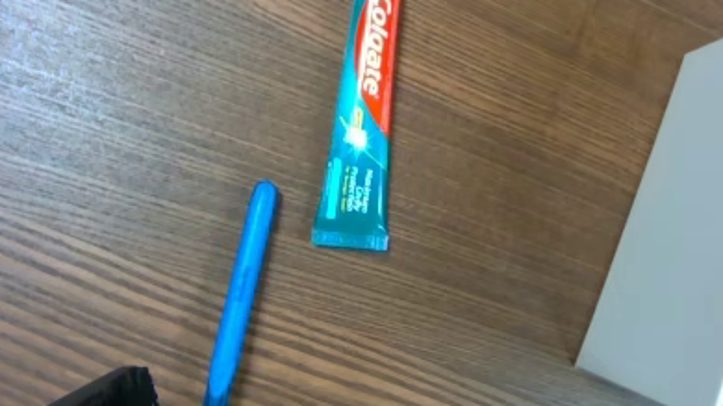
Q: Is the toothpaste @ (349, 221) less than 18 inches from the gripper's fingertips? Yes or no?
A: Yes
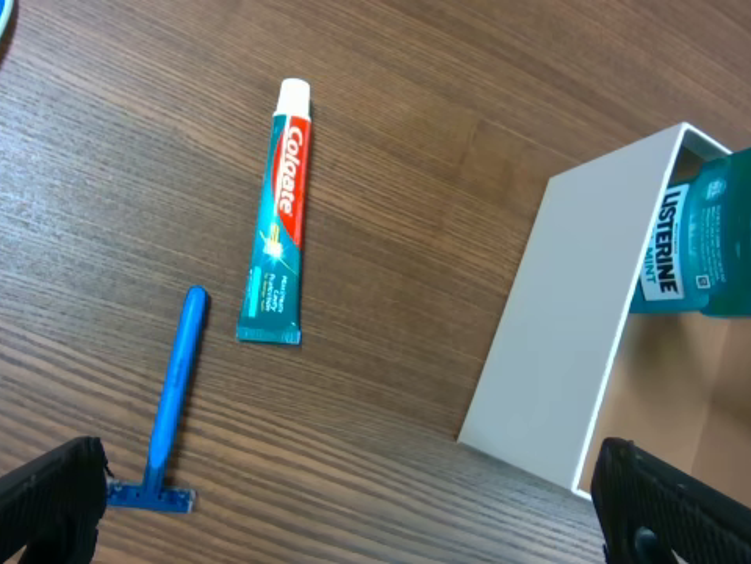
Q: Is the blue bottle less than 3 inches from the gripper's fingertips? Yes or no?
A: No
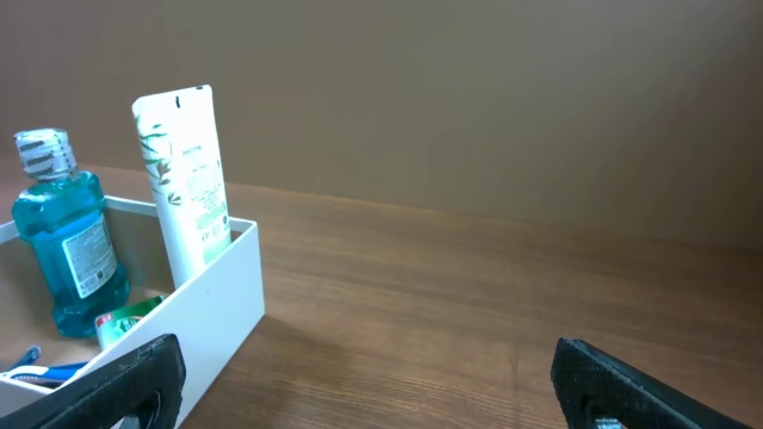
Q: Is the blue mouthwash bottle less than 20 inches from the gripper's fingertips? Yes or no?
A: Yes
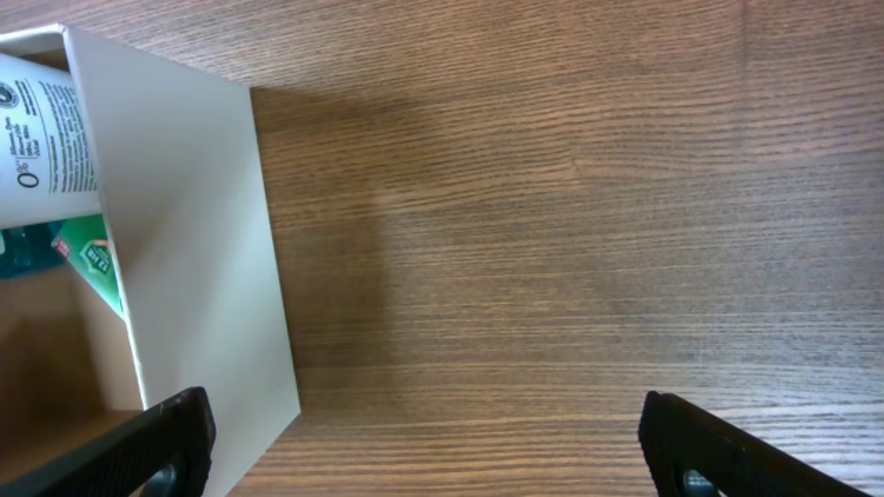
Q: Is the white tube less than 11 inches from the gripper's fingertips? Yes or no?
A: Yes
